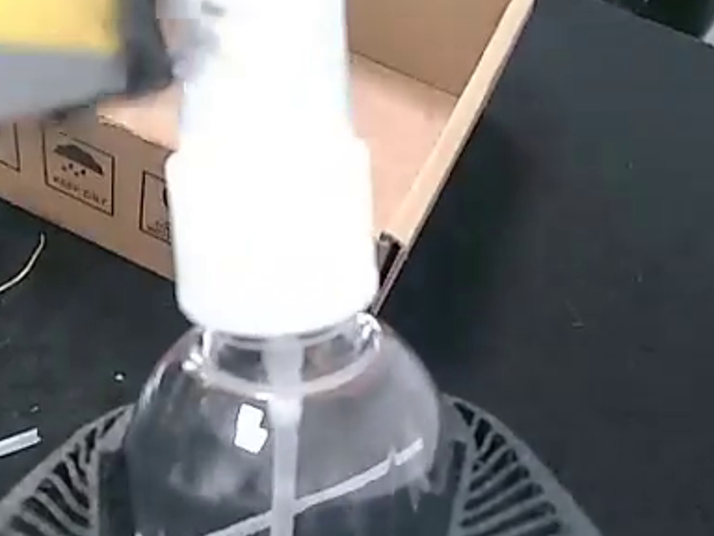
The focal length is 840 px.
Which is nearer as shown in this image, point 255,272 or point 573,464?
point 255,272

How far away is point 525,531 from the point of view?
9.8cm

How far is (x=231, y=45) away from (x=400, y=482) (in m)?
0.054

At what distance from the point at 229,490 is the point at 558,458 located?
0.160m

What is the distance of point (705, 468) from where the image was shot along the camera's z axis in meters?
0.249

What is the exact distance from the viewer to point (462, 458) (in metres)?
0.108

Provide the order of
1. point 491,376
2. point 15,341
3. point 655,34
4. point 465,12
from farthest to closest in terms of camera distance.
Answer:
1. point 655,34
2. point 465,12
3. point 491,376
4. point 15,341

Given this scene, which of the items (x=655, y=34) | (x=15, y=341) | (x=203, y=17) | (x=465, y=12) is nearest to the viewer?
(x=203, y=17)

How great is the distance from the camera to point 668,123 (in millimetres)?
356

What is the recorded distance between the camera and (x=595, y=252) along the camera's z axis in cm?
29.6

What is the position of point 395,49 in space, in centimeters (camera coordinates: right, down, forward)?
(1.5, -8.6, 33.5)

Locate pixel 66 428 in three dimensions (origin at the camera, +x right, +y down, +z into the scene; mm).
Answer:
(-72, 40, 206)

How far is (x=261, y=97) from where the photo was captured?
0.081m

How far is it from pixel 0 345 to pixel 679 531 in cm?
18.7

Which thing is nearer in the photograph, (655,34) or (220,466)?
(220,466)

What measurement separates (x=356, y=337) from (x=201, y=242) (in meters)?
0.023

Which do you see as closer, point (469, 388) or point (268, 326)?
point (268, 326)

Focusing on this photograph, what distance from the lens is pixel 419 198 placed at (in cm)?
21.8

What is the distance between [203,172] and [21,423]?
0.145m

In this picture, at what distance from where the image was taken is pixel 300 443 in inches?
3.77

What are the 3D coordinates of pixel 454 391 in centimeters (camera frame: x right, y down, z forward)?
(2.8, 3.5, 24.2)

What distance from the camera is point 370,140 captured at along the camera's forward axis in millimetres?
308
